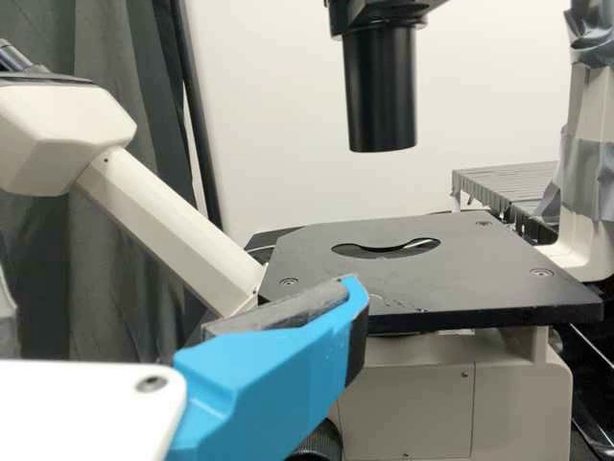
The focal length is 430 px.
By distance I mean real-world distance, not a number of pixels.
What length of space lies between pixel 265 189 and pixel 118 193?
2.752ft

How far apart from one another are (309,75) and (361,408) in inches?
37.62

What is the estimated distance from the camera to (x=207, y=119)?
1164mm

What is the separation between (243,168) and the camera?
1.187m

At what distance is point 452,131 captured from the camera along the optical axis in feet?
3.657

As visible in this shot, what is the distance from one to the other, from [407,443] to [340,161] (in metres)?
0.909

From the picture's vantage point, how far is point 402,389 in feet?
0.995

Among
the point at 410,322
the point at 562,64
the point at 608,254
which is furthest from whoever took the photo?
the point at 562,64

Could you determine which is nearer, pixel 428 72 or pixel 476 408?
pixel 476 408

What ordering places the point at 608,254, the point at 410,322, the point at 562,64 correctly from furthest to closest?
the point at 562,64
the point at 608,254
the point at 410,322

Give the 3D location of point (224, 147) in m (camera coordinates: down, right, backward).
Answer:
(-0.217, -0.218, -1.178)

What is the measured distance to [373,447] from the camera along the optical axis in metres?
0.315

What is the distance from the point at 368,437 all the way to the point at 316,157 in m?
0.914

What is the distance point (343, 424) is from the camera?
0.313 m

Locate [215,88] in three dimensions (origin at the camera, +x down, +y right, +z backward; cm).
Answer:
(-36.4, -23.3, -114.2)

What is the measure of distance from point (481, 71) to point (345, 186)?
0.436 meters

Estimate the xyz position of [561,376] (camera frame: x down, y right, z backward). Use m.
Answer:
(0.099, 0.170, -0.286)

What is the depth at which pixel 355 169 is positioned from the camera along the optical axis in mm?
1160

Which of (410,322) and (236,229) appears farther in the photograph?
(236,229)

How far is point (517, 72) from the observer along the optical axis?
107.0 centimetres

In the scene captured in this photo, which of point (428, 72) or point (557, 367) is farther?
point (428, 72)

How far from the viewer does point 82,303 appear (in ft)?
3.078

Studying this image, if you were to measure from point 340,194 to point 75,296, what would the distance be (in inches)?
26.86
